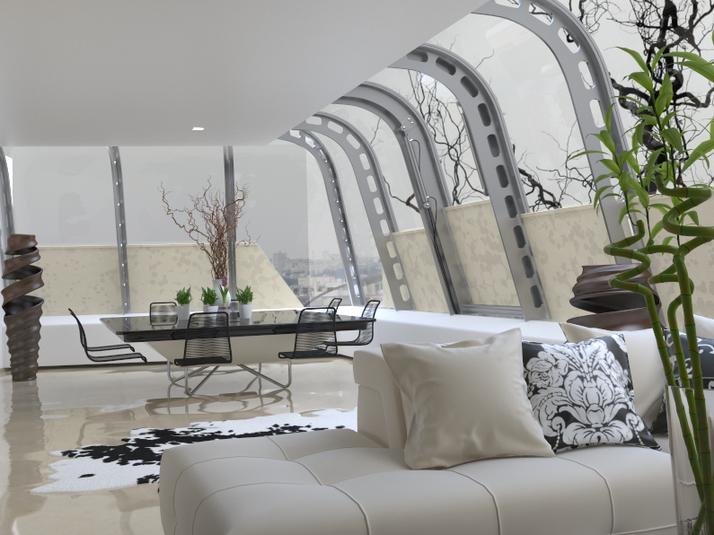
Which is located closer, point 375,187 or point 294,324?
point 294,324

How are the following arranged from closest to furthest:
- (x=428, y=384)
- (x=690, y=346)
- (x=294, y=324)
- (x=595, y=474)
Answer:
(x=690, y=346)
(x=595, y=474)
(x=428, y=384)
(x=294, y=324)

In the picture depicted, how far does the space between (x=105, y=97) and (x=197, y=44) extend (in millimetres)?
1998

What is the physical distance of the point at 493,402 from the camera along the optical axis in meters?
3.05

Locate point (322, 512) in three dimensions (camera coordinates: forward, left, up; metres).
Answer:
(2.49, 0.11, -0.76)

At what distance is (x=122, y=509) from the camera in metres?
4.27

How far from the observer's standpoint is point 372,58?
625cm

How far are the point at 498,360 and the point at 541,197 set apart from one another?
4.25 meters

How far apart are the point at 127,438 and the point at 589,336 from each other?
154 inches

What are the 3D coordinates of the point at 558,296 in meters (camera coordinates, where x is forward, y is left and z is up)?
(7.28, -1.85, -0.27)

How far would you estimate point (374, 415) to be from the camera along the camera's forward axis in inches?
144

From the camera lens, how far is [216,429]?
20.9ft

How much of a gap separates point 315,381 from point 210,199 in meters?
3.73

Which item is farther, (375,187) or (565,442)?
(375,187)

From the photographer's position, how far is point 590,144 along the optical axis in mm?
5897

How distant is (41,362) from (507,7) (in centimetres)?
843

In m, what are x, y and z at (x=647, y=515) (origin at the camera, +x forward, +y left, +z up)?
(2.82, -1.04, -0.89)

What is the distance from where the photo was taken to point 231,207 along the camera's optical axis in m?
11.6

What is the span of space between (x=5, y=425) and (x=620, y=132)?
5589 millimetres

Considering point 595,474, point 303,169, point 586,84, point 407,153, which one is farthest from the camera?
point 303,169

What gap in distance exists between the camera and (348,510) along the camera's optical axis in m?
2.51

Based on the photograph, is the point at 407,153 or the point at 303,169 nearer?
the point at 407,153

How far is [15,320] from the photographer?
996cm
